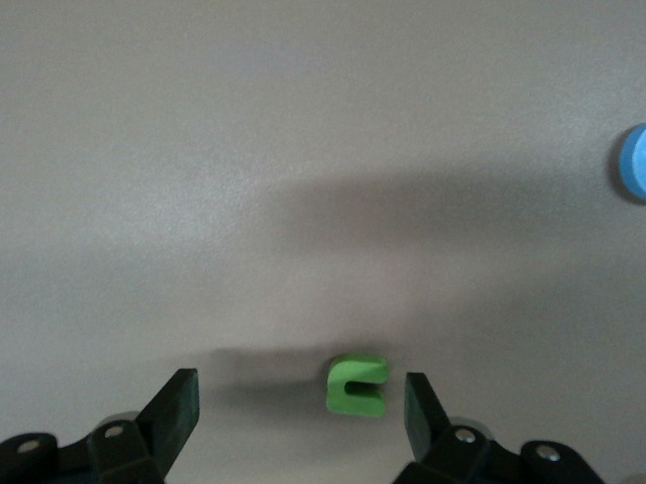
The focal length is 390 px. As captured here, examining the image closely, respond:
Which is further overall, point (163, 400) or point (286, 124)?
point (286, 124)

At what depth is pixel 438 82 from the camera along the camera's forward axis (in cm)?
15.3

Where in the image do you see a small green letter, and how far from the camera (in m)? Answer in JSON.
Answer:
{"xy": [357, 386], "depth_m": 0.165}

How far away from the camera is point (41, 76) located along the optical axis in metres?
0.16

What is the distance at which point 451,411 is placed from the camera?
16.7cm

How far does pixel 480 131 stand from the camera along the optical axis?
0.15 metres

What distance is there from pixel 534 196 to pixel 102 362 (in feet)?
0.65

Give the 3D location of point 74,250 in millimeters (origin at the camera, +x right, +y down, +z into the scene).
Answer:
(-108, 2, 167)

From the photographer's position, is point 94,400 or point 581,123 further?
point 94,400

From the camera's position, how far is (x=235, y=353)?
168 millimetres

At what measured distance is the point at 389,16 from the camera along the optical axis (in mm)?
151

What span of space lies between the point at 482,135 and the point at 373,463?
14.6 cm

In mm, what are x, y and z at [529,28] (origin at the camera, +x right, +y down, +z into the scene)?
(78, -84, 149)

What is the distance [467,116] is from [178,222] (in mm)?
125

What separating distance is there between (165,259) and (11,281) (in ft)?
0.23

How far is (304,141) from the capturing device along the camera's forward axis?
0.16 m

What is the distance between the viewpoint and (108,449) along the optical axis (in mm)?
99

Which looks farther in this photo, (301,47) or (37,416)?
(37,416)
